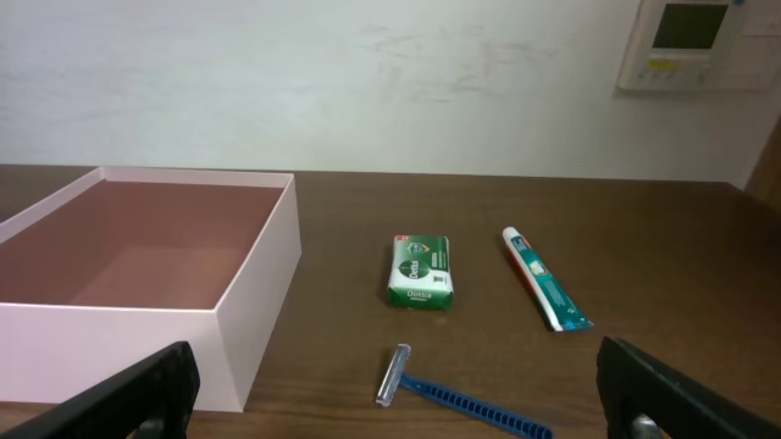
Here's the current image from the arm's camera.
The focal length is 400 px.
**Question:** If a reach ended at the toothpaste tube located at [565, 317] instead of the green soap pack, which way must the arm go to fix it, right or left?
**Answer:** Left.

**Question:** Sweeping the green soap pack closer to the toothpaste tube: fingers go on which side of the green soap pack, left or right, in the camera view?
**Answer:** Left.

